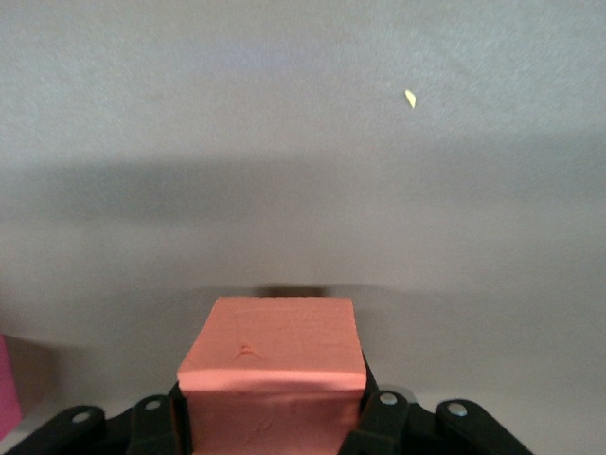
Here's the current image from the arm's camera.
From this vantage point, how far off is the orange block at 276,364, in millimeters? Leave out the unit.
119
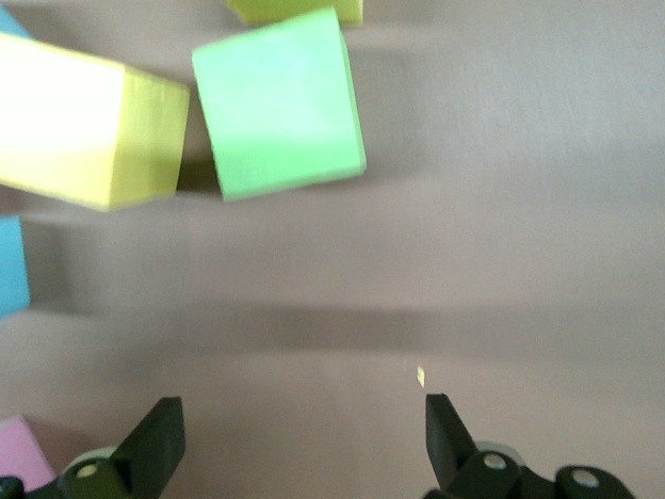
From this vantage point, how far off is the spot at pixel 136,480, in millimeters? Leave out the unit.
113
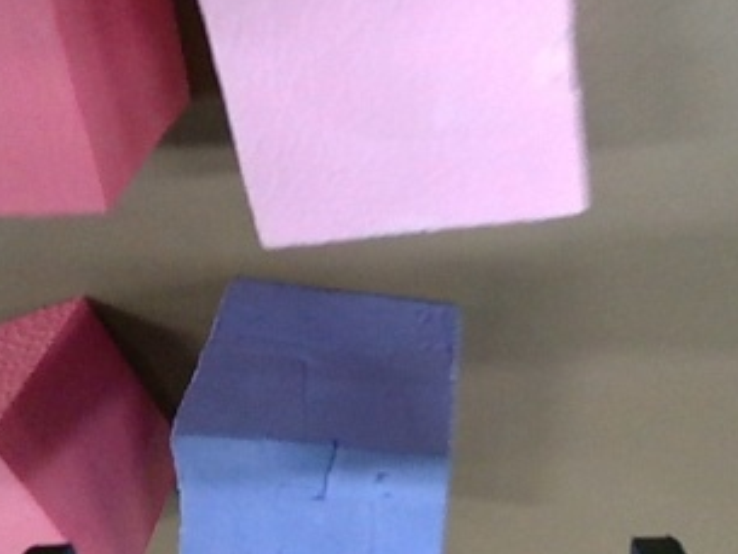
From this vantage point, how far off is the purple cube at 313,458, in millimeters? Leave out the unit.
204
